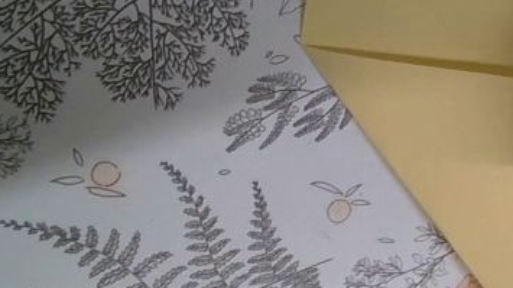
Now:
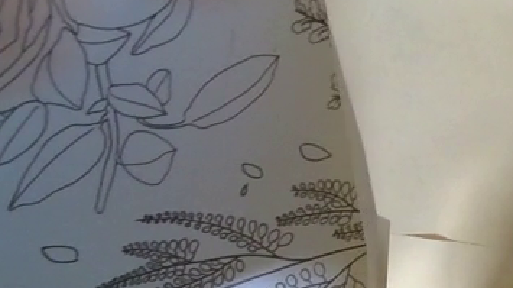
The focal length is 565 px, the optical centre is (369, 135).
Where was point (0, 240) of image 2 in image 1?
[276, 30]
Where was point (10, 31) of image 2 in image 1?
out of view
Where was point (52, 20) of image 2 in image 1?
out of view
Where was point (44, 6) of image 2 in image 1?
out of view
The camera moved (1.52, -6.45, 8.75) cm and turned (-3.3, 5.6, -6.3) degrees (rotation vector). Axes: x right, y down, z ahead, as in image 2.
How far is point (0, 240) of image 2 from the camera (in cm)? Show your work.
Same point in image 1: (276, 30)
Lens distortion: small
Without the rotation = (276, 30) rotated by (3.3, -5.6, 6.3) degrees = (231, -20)
Parallax in y = -20 - 240 = -260 px
Pixels from centre = -20 - 135 = -155 px
Depth = (focal length × move down - pixels from centre × move ahead) / parallax = (565 × (-6.45) - (-155) × 8.75) / (-260) = (-3644.25 - (-1356.25)) / (-260) = -2288 / (-260) = 8.8 cm
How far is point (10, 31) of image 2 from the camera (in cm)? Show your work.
Same point in image 1: out of view, so can't triangulate
Depth by eye ≈ 8.5 cm
